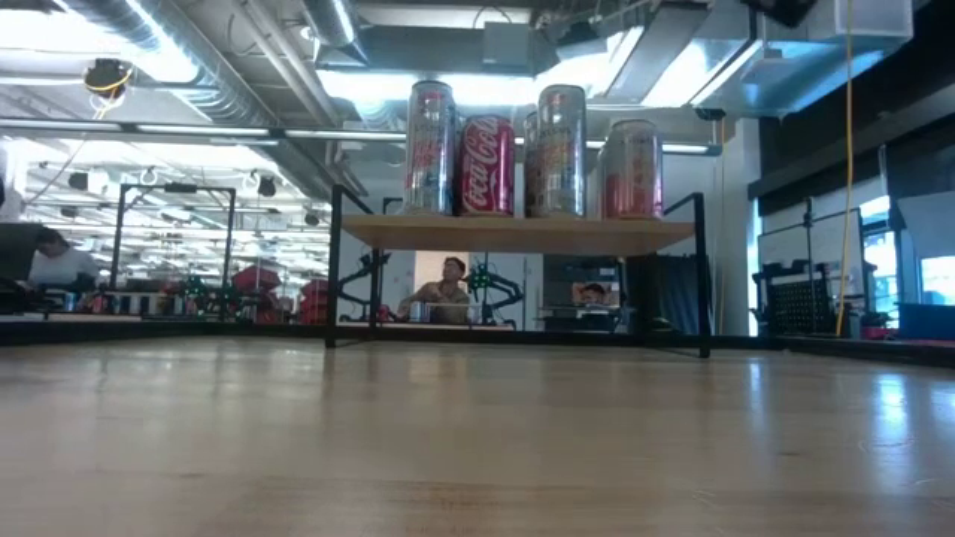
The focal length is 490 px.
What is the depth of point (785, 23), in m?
0.356
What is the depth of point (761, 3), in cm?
35.8
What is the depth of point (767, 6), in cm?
35.6
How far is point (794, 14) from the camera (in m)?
0.347
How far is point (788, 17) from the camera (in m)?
0.353
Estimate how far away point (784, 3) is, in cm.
35.7
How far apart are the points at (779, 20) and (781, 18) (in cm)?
0.2
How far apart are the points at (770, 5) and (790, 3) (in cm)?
1.5
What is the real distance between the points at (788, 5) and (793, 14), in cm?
0.9
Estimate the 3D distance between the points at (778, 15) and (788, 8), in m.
0.009
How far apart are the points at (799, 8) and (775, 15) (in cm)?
1.8
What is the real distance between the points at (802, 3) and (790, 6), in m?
0.019
